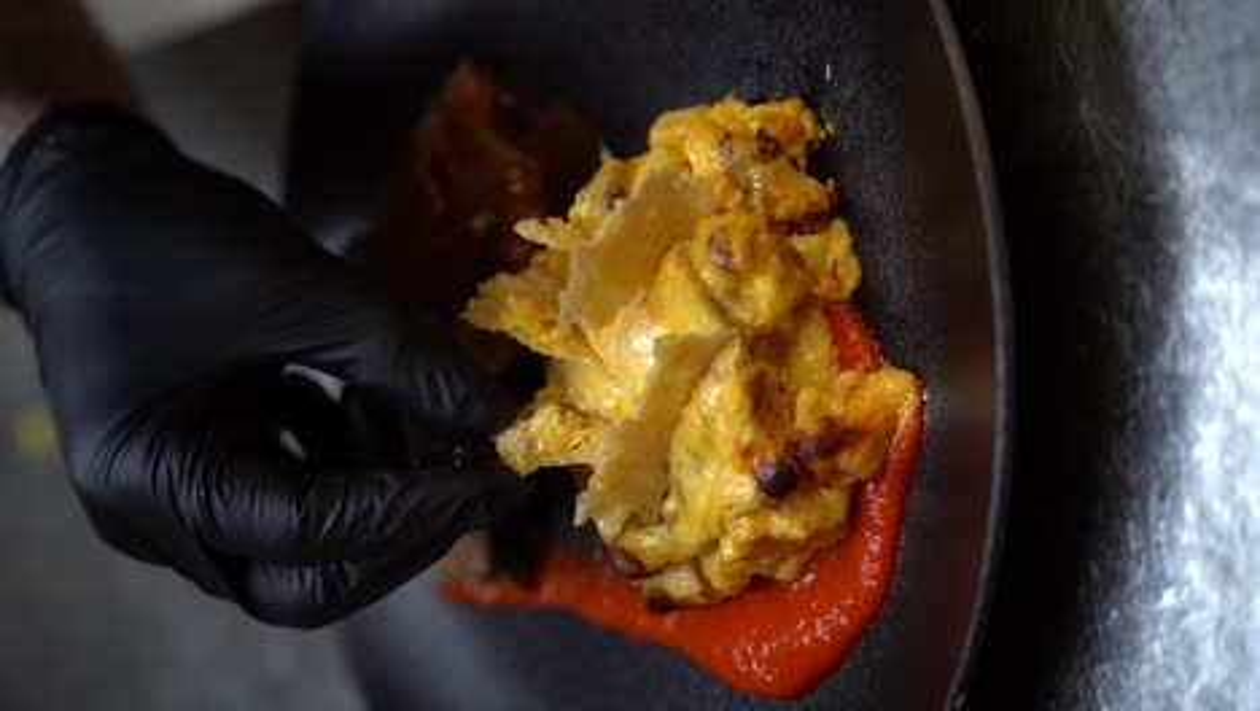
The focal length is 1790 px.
distance camera to the melted cheese at x=698, y=354	40.8 centimeters
lens-to-point x=200, y=373 distance	45.7 centimeters
distance camera to point x=841, y=74	42.5 centimeters
the melted cheese at x=698, y=354 distance from point x=1048, y=529	8.8 centimeters
point x=1177, y=443 distance from viewpoint	38.4 centimeters
camera-to-point x=1048, y=529 distance	40.3 centimeters
